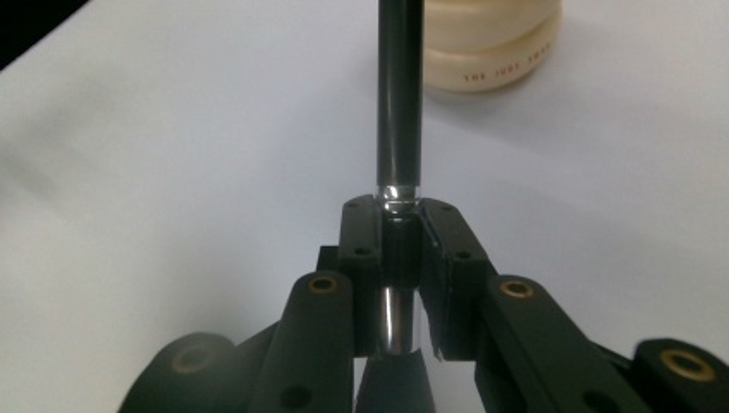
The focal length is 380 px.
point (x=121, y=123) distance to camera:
32 centimetres
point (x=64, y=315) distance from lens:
24 centimetres
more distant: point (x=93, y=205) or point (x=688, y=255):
point (x=93, y=205)
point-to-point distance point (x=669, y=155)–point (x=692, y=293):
7 centimetres
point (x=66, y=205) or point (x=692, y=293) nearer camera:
point (x=692, y=293)
